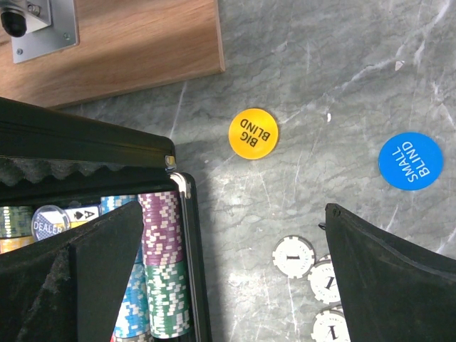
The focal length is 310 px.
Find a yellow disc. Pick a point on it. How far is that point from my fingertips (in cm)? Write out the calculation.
Where the fingertips would meet: pixel (232, 208), depth ≈ 14.9 cm
Yellow disc: pixel (254, 128), depth ≈ 30.4 cm
Forward = object depth - fingertip depth = 30.4 - 14.9 = 15.5 cm
Right of the fingertips ≈ 1.6 cm
Down from the fingertips ≈ -5.9 cm
Straight-line distance = sqrt(forward^2 + right^2 + down^2) = sqrt(15.5^2 + 1.6^2 + (-5.9)^2) = 16.7 cm
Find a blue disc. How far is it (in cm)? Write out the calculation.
Pixel: (411, 162)
Edges: (410, 132), (410, 189)
Apparent size = 189 - 132 = 57 px
Physical size ≈ 4.9 cm
Depth = focal length * physical size / apparent size = 310 * 4.9 / 57 = 26.6 cm
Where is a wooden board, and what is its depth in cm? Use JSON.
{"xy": [149, 45], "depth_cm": 33.0}
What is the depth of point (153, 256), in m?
0.286
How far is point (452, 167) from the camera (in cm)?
25.9
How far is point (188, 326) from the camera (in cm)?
29.0
